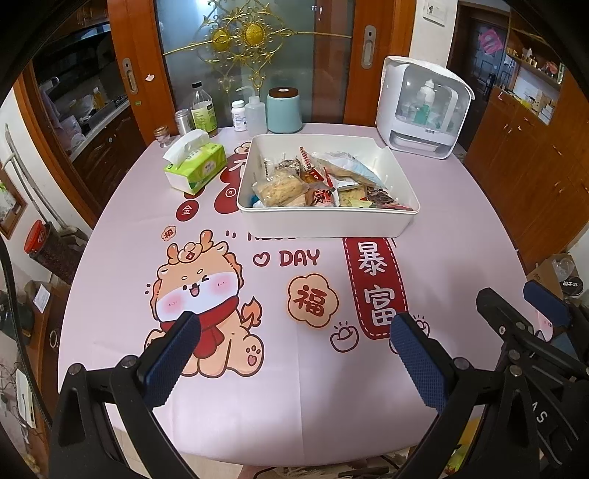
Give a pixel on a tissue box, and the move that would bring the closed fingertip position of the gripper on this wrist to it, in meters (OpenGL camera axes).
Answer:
[199, 162], offset (-0.212, 0.232, -0.325)

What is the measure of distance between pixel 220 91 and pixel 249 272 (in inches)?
25.50

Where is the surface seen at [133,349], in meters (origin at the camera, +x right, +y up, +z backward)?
(-0.277, -0.173, -0.292)

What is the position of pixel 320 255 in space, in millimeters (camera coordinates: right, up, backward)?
(48, -11, -398)

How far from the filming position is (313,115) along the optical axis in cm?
71.6

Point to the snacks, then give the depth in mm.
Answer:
(320, 181), 445 mm

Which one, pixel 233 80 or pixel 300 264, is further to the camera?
pixel 233 80

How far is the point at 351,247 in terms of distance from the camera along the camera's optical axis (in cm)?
40.8

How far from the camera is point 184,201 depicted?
48.0cm

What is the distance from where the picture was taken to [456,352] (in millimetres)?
288

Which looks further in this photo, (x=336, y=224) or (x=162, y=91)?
(x=162, y=91)

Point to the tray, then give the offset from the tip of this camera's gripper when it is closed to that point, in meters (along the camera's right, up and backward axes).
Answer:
(324,221), offset (0.052, 0.081, -0.241)

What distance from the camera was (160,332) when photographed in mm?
315

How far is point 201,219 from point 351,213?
30.0cm

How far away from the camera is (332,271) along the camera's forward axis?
0.382 meters

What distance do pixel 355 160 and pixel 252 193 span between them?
0.705 ft

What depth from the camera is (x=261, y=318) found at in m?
0.336

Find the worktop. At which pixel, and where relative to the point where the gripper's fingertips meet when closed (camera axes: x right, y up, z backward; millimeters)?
(295,405), offset (3, -183, -132)

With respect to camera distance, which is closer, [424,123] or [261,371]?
[261,371]

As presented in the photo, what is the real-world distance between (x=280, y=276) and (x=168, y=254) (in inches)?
8.99

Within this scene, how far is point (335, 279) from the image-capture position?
1.223 feet
